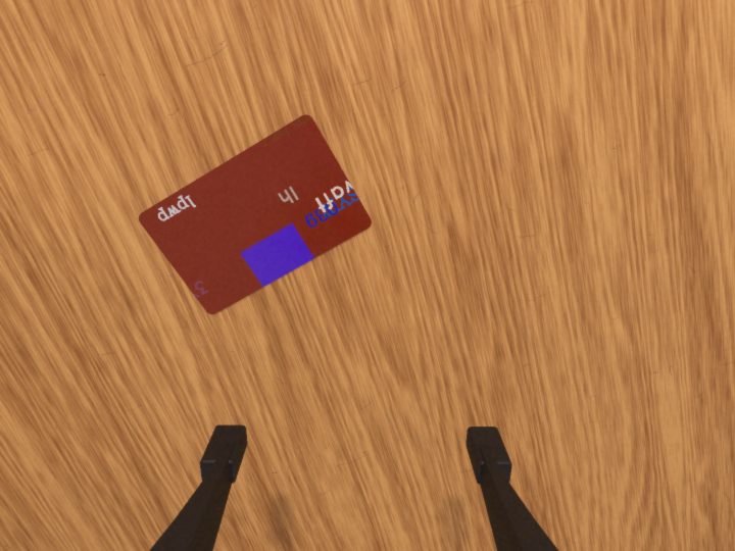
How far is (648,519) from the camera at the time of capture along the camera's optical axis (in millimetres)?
284

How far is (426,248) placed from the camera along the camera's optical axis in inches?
8.87

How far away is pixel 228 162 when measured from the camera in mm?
208

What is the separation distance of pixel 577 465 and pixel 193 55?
0.883 feet

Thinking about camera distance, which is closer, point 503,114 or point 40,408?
point 503,114

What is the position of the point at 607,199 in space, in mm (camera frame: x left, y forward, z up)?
(-105, 221, 33)

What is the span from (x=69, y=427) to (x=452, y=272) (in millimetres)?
201

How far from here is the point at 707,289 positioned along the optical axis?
238 mm

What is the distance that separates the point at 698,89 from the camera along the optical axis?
0.207 metres

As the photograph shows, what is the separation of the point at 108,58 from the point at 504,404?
23.3cm

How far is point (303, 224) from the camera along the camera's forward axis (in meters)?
0.219

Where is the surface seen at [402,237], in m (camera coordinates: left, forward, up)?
(-0.016, 0.223, 0.017)

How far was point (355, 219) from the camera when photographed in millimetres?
219

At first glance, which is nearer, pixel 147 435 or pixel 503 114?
pixel 503 114

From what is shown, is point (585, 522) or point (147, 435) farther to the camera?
point (585, 522)

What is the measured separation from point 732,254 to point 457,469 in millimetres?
168

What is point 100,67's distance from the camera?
0.195m
